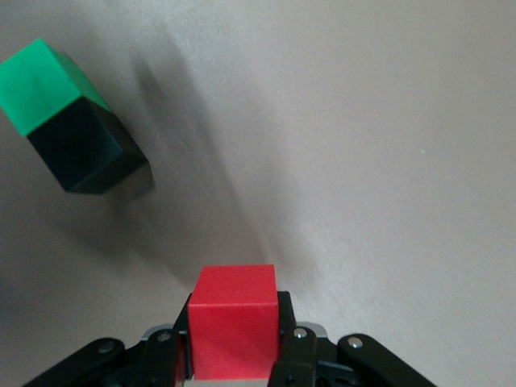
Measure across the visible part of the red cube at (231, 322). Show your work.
Physical size: about 3.3 cm
Endpoints: (190, 323), (278, 321)
Apparent size = sqrt((278 - 190)^2 + (323 - 321)^2) = 88 px
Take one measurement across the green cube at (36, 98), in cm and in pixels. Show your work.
Physical size: about 4.4 cm
Endpoints: (9, 117), (80, 70)
Apparent size = sqrt((80 - 9)^2 + (117 - 70)^2) = 85 px
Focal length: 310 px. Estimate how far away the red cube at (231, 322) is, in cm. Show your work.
Depth = focal length * physical size / apparent size = 310 * 3.3 / 88 = 11.6 cm
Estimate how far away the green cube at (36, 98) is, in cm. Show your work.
Depth = focal length * physical size / apparent size = 310 * 4.4 / 85 = 16.0 cm
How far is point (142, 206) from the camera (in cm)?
18.3
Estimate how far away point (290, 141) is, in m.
0.18
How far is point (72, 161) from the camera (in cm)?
14.9
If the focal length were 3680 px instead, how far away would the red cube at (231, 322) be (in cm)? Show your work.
Depth = focal length * physical size / apparent size = 3680 * 3.3 / 88 = 138.0 cm
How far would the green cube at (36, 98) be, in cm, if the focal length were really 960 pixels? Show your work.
Depth = focal length * physical size / apparent size = 960 * 4.4 / 85 = 49.7 cm
